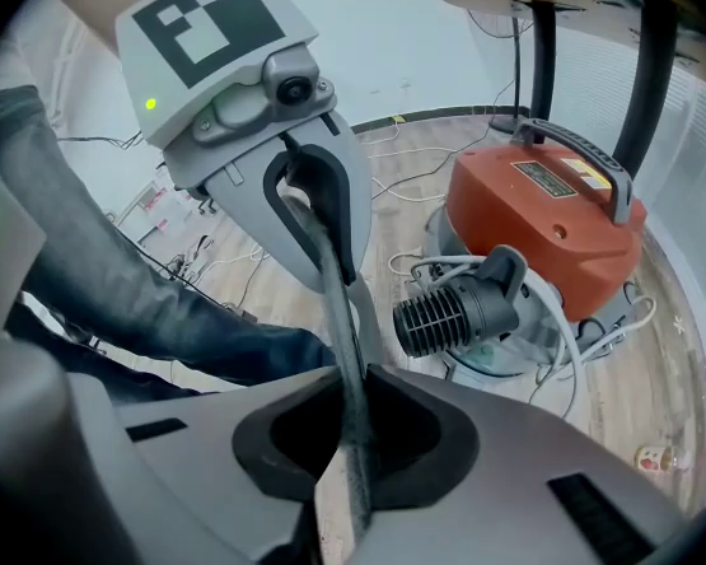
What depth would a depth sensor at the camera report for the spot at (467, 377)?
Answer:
36.5 centimetres
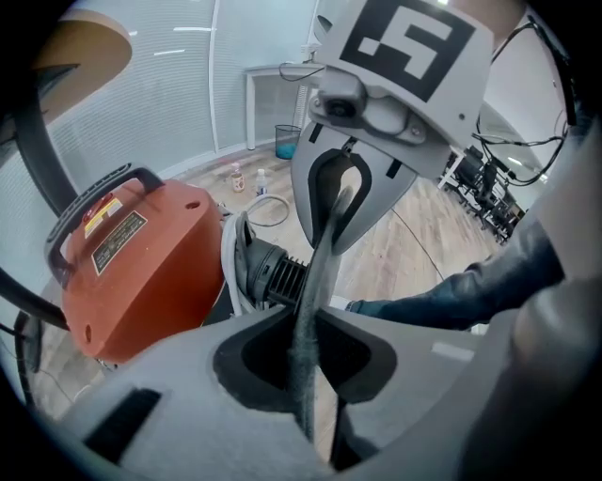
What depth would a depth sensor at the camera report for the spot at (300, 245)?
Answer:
63.4 centimetres
